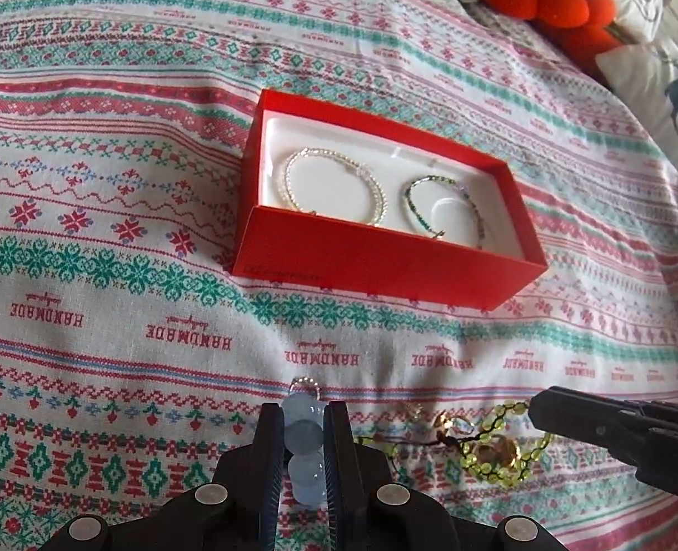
Quick one: depth of the point at (577, 334)?
[1] 0.292 meters
[2] 0.422 meters
Answer:
1
Quick one: depth of the point at (380, 369)?
[1] 0.217 meters
[2] 0.152 meters
Answer:
1
How far apart, point to point, are the point at (424, 134) and the point at (238, 335)?
[1] 0.122 meters
[2] 0.086 meters
[3] 0.173 meters
Answer:
3
between the point at (238, 335) and the point at (617, 487) which is further from camera
[1] the point at (617, 487)
[2] the point at (238, 335)
Answer:
1
Report the depth value at the point at (530, 184).
[1] 0.178 meters
[2] 0.365 meters
Answer:
2
Please tell me the depth of the point at (498, 341) as seen from the camera.
[1] 0.134 meters
[2] 0.072 meters
[3] 0.039 meters
[4] 0.248 meters
Answer:
4
Estimate the camera's range to the point at (424, 134).
[1] 1.004 meters
[2] 0.507 meters
[3] 0.256 meters
Answer:
3
